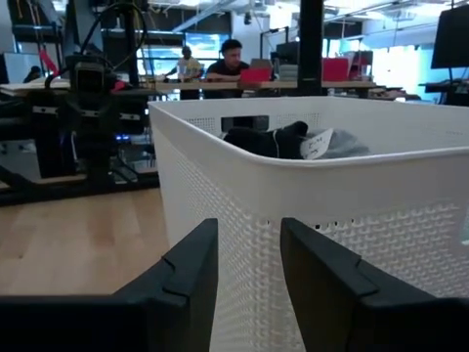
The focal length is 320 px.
Would the gripper still be short of the white perforated plastic bin at column 422, row 203 after advancing 2 inches in the direction it points? (Y/N)
N
Must the end effector translate rightward to align with the white perforated plastic bin at column 422, row 203? (Y/N)
Y
